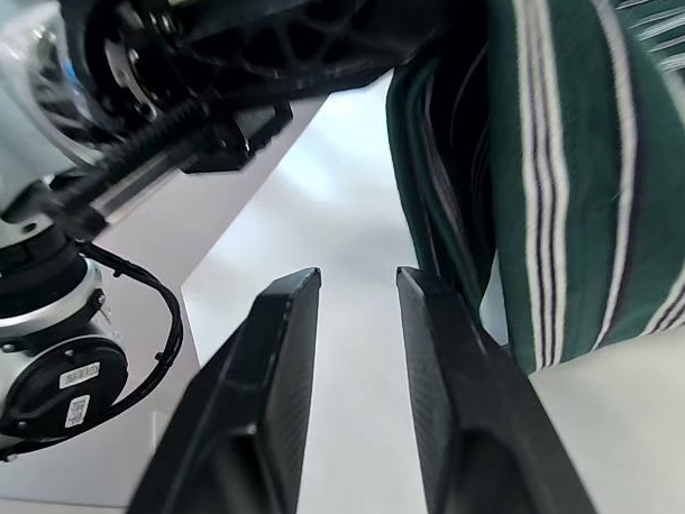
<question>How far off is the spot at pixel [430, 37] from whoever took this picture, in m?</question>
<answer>~0.077 m</answer>
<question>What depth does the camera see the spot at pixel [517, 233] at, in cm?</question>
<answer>~9.2 cm</answer>
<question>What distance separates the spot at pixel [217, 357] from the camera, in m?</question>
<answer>~0.062 m</answer>
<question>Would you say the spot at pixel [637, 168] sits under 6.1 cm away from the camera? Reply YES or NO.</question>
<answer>NO</answer>
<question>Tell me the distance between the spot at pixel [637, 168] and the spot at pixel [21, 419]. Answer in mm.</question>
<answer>~307 mm</answer>
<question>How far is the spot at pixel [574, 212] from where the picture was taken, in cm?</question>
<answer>~8.8 cm</answer>
